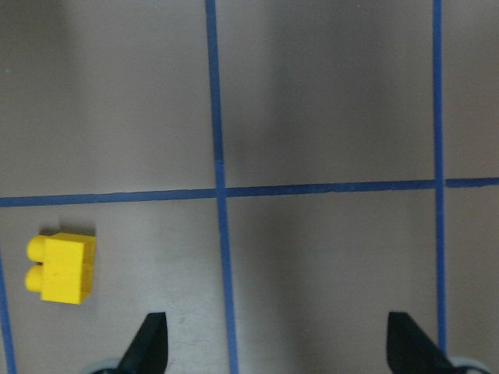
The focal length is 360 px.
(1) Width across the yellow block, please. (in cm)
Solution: Something like 6.0 centimetres.
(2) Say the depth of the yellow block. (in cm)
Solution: Roughly 35.1 centimetres.
